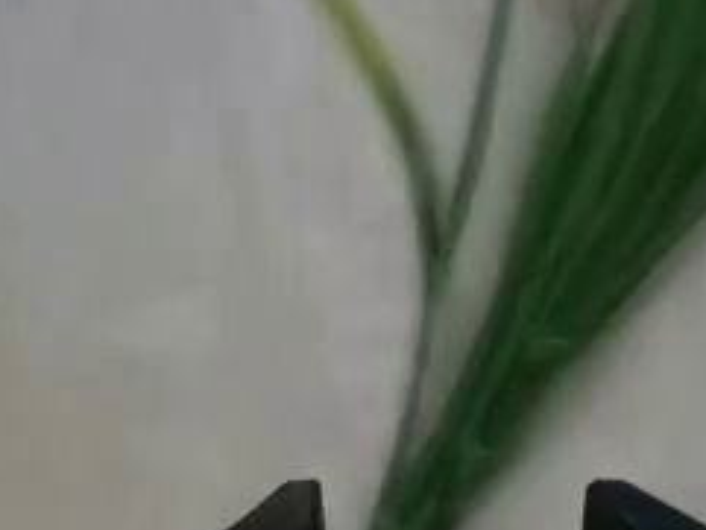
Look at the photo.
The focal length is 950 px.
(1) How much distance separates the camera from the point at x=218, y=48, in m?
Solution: 0.206 m
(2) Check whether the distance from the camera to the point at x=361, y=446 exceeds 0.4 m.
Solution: no
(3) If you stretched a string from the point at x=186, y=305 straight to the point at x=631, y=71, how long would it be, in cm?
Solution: 9.4 cm
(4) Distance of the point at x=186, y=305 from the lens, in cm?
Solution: 18.7 cm
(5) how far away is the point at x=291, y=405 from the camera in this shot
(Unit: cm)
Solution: 17.3 cm
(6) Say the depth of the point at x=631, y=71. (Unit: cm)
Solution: 17.5 cm
